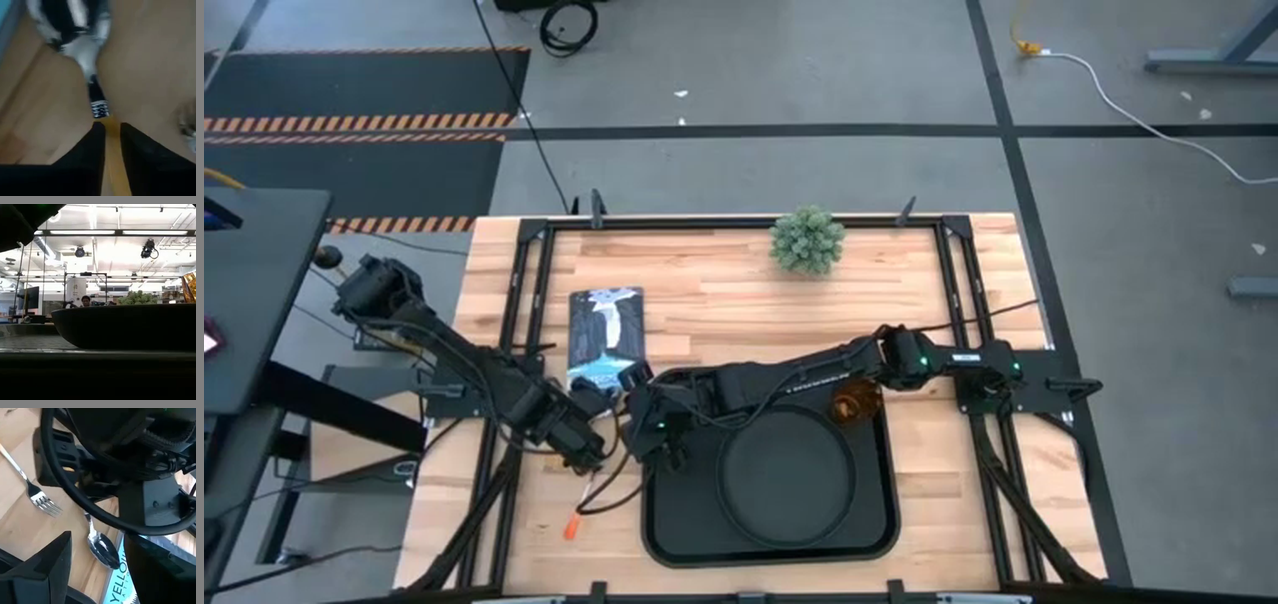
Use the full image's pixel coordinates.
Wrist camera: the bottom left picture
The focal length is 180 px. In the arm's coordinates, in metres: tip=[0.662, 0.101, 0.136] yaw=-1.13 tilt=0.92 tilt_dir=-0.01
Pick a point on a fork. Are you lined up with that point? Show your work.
Fork: at (19, 470)
Where the gripper would land, going straight down: (100, 536)
Offset right in the picture ≈ -0.041 m
Offset up in the picture ≈ 0.118 m
Picture right, in the arm's axes = (cos(yaw), sin(yaw)) = (cos(-1.13), sin(-1.13)) = (0.427, -0.904)
Picture up, in the arm's axes = (-sin(yaw), cos(yaw)) = (0.904, 0.427)
Move = offset right × picture right + offset up × picture up = -0.041 × (0.427, -0.904) + 0.118 × (0.904, 0.427) = (0.089, 0.087) m
New position = tip + move = (0.662, 0.101) + (0.089, 0.087) = (0.751, 0.188) m
Length of the move = √(0.089² + 0.087²) = 0.124 m
Lined up (within 0.02 m)? 0.124 ≥ 0.02, so no
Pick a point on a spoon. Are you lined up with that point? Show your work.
Spoon: at (100, 548)
Where the gripper would land, going straight down: (100, 536)
Offset right in the picture ≈ 0.083 m
Offset up in the picture ≈ 0.023 m (measured in the arm's xy plane; from this camera angle, the point appears below the landing spot)
Picture right, in the arm's axes = (cos(yaw), sin(yaw)) = (cos(-1.13), sin(-1.13)) = (0.427, -0.904)
Picture up, in the arm's axes = (-sin(yaw), cos(yaw)) = (0.904, 0.427)
Move = offset right × picture right + offset up × picture up = 0.083 × (0.427, -0.904) + 0.023 × (0.904, 0.427) = (0.056, -0.065) m
New position = tip + move = (0.662, 0.101) + (0.056, -0.065) = (0.718, 0.036) m
Length of the move = √(0.056² + (-0.065)²) = 0.086 m
Lined up (within 0.02 m)? 0.086 ≥ 0.02, so no
